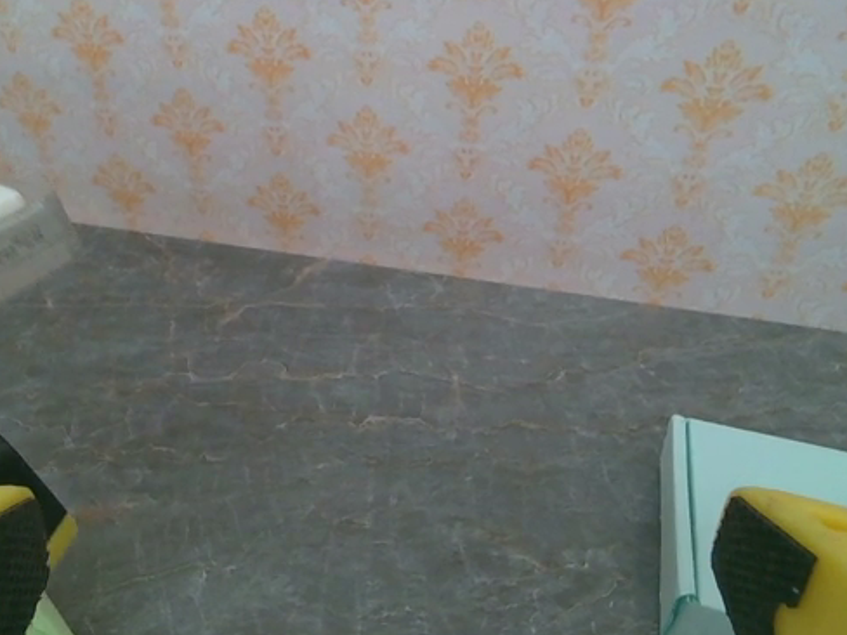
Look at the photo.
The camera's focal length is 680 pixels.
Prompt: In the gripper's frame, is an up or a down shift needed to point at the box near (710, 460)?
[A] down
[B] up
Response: A

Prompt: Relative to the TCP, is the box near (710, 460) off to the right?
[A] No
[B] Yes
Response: B

